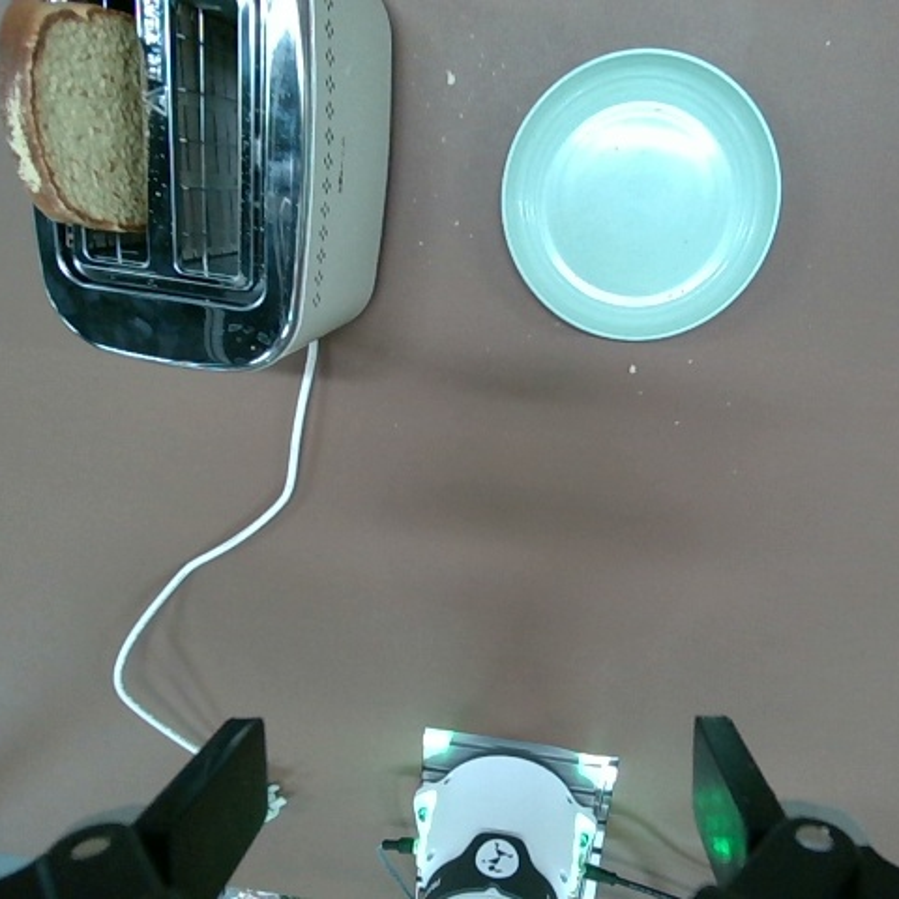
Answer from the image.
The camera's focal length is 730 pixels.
Looking at this photo, what's the depth of the toaster seen at 253,261 (cm)? A rough figure will do. Roughly 40 cm.
In order to align with the toaster seen at 253,261, should the arm translate left or right? Left.
The slice seen at 70,57 sits on which side of the fingers, left or right? Left.
What's the vertical misalignment between the gripper heading and the toaster seen at 253,261, seen in the wrist cam (cm)? A rough figure will do. Up: 15 cm.
Determine the axial distance between the fingertips and the slice seen at 70,57. Answer in cm. A rough figure will do. Roughly 20 cm.
